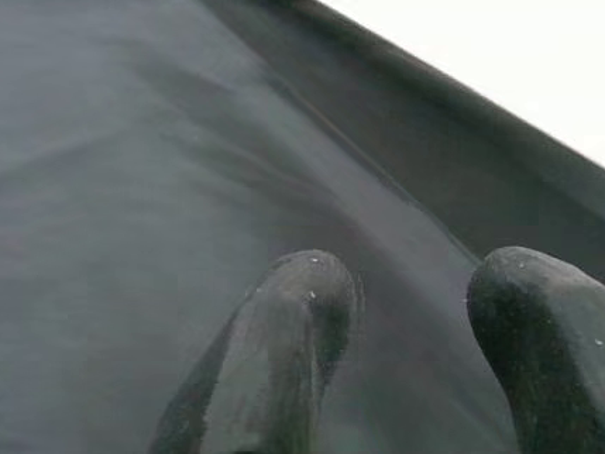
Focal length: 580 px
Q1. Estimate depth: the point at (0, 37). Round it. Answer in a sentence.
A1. The z-distance from the camera to the point at (0, 37) is 32 cm.

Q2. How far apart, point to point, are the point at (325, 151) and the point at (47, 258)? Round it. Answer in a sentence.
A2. The straight-line distance between the point at (325, 151) and the point at (47, 258) is 11 cm.

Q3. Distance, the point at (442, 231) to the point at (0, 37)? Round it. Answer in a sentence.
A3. The direct distance between the point at (442, 231) and the point at (0, 37) works out to 26 cm.

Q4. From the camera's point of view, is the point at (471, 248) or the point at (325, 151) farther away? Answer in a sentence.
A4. Of the point at (325, 151) and the point at (471, 248), the one with the larger depth is the point at (325, 151).

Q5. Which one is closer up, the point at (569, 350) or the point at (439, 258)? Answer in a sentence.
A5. Between the point at (569, 350) and the point at (439, 258), the one that comes first in depth is the point at (569, 350).

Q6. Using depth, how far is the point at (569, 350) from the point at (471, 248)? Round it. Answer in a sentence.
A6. The distance from the point at (569, 350) to the point at (471, 248) is 14 cm.

